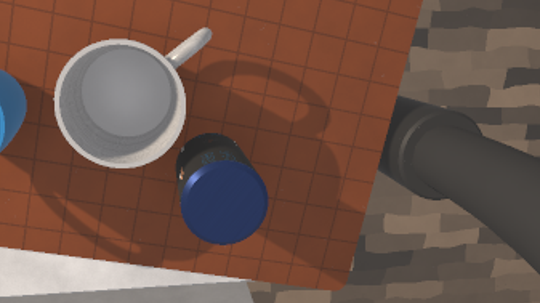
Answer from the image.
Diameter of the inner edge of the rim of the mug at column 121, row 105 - 8.9 centimetres
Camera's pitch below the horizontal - 73 deg
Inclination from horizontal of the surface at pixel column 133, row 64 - 0 deg
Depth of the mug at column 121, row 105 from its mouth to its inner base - 8.2 centimetres
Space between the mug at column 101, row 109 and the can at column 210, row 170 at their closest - 2.1 centimetres
